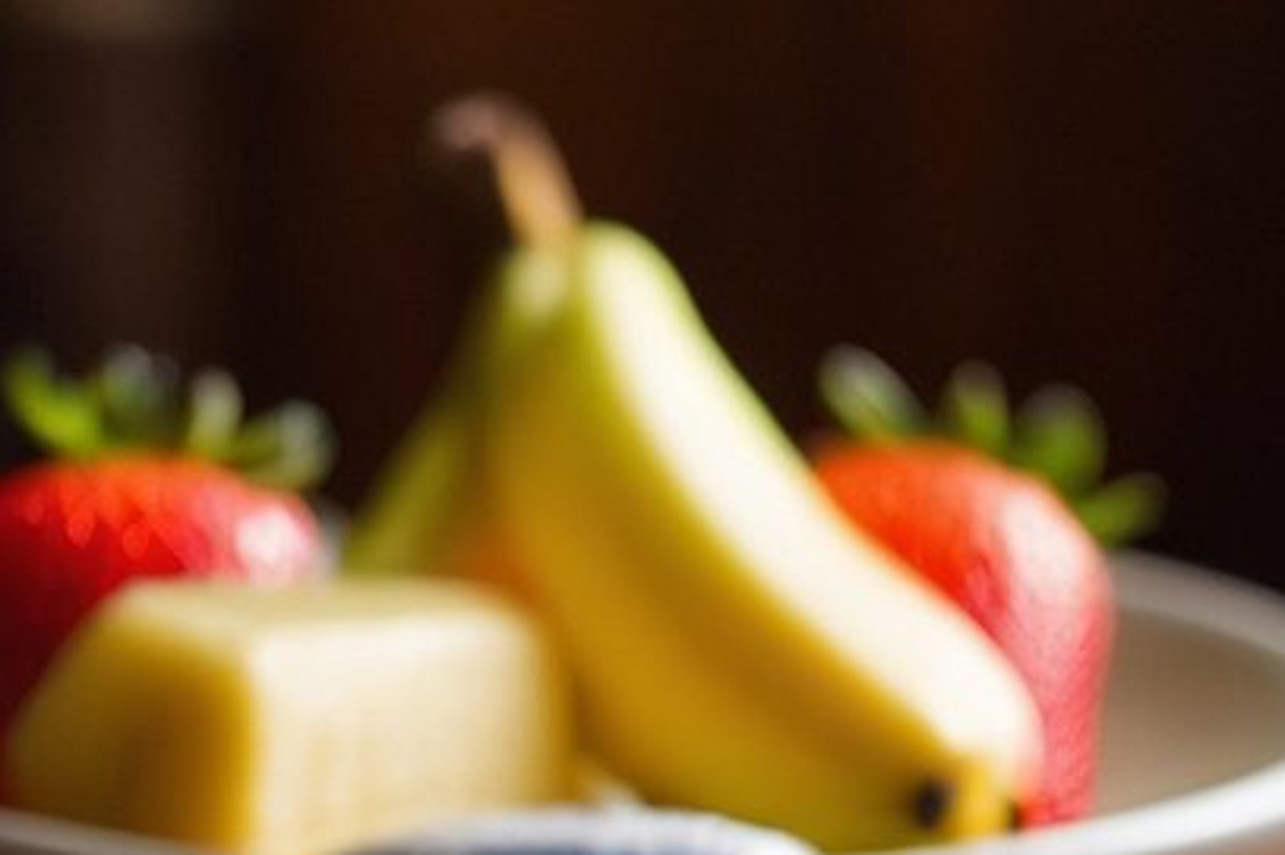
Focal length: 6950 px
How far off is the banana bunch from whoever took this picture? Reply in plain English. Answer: 67.1 cm or so.
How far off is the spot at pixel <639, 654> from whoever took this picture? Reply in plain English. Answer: 67.4 cm or so.
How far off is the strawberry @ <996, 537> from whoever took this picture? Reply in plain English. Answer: 68.0 cm or so.
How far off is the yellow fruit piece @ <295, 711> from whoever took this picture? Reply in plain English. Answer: 64.4 cm or so.
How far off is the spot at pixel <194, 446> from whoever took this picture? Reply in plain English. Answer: 70.2 cm or so.
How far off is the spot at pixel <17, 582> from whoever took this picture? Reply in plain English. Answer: 67.4 cm or so.
